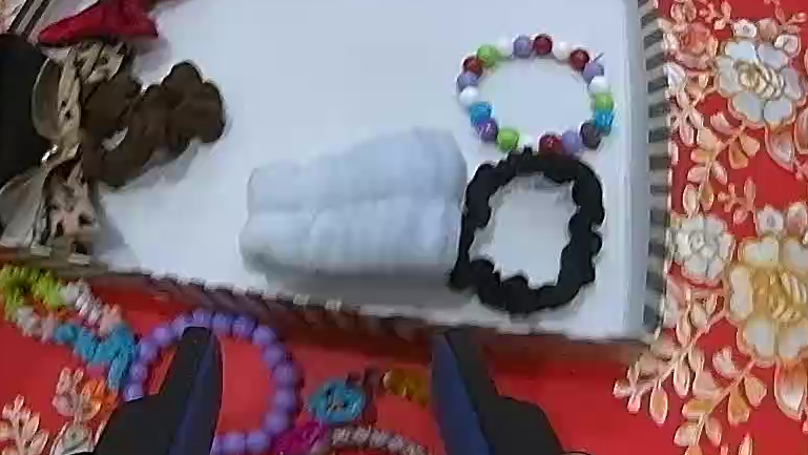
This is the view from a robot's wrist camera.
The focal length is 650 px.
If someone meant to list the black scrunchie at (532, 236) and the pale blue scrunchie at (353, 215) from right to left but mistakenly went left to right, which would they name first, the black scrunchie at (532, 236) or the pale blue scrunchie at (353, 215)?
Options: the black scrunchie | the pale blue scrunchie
the pale blue scrunchie
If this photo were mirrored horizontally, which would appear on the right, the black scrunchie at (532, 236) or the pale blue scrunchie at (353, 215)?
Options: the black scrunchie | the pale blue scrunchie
the pale blue scrunchie
